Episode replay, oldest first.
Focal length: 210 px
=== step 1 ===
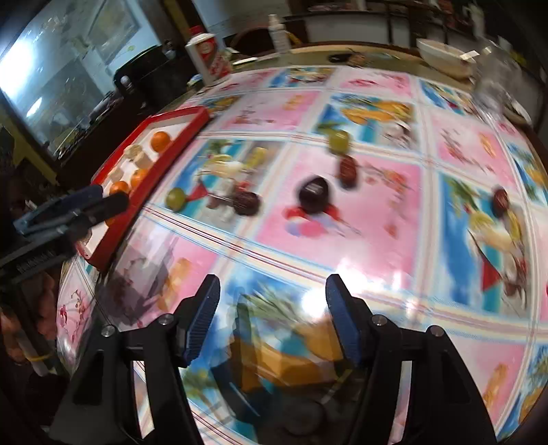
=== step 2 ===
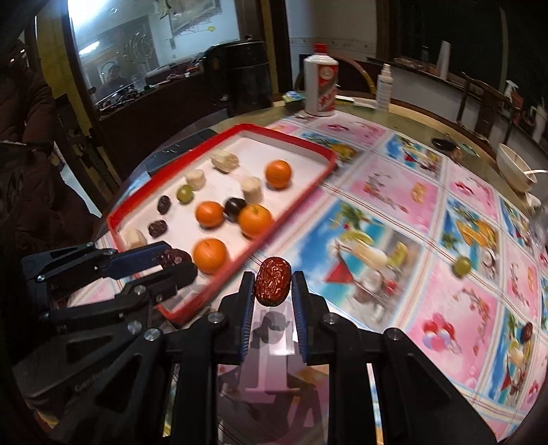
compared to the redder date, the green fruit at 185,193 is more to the left in this shot.
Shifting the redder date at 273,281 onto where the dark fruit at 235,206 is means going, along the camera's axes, 4.2 centimeters to the left, 5.2 centimeters up and 12.2 centimeters forward.
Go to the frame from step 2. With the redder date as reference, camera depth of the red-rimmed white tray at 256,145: farther.
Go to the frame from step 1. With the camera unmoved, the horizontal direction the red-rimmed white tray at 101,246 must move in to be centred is right.
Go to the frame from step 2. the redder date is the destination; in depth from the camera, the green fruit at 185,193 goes closer
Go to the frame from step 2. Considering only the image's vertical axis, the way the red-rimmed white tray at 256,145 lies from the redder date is up.
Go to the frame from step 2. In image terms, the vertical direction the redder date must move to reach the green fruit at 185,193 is up.
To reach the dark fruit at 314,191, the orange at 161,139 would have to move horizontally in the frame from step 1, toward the right.
